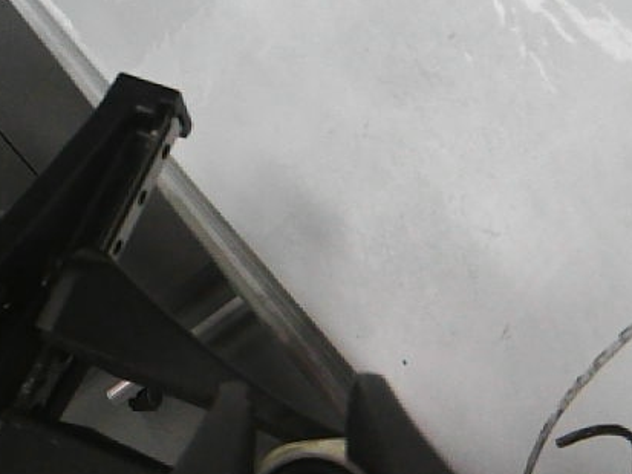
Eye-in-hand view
Query: Who is nearer to the camera, the spot at [389, 164] or the spot at [251, 217]?
Result: spot at [389, 164]
Query: Report the depth value at the spot at [430, 314]. [centimeters]
Result: 25.9
Query: in the picture how much farther away the spot at [488, 341] is than the spot at [606, 109]
[centimeters]
Result: 3.3
Query: Camera distance of the spot at [236, 83] in centimeters?
Result: 34.8
Query: Is the camera more than 31 centimeters away from the spot at [470, 173]?
Result: No.
Query: need distance the spot at [606, 109] to the spot at [251, 217]
[centimeters]
Result: 17.5
